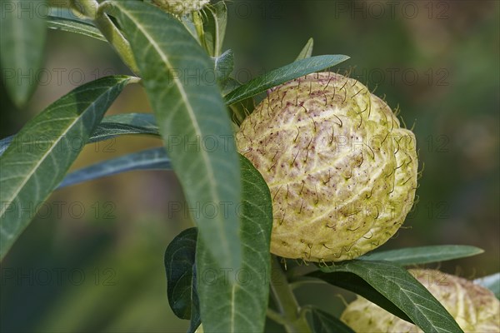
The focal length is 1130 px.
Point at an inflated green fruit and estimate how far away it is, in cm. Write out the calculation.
Pixel: (331, 167)
Edges: (297, 79), (362, 252)
Size in the image = √((362 - 297)² + (252 - 79)²) = 185 px
Real size ≈ 6.0 cm
Depth = focal length × real size / size in the image = 1130 × 6.0 / 185 = 36.6 cm
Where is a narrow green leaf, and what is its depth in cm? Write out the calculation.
Pixel: (282, 77)
Edges: (224, 98), (347, 57)
Size in the image = √((347 - 224)² + (98 - 57)²) = 130 px
Real size ≈ 4.2 cm
Depth = focal length × real size / size in the image = 1130 × 4.2 / 130 = 36.5 cm
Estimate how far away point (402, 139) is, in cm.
38.2
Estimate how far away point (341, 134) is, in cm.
36.5
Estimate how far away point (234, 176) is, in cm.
28.6
